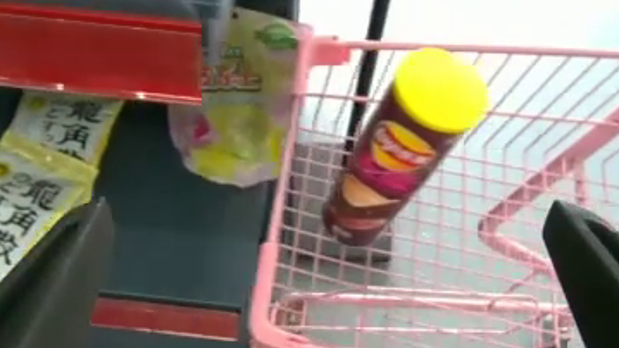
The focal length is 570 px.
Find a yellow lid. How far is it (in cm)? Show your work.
Location: (440, 85)
Endpoints: (399, 66), (481, 116)
Span in pixels = sqrt((481 - 399)**2 + (116 - 66)**2) = 96 px
Actual span ~ 6.6 cm
Distance from the camera = focal length * actual span / span in pixels = 570 * 6.6 / 96 = 39.2 cm
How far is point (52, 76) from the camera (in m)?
0.273
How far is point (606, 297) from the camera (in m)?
0.096
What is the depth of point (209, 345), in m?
0.998
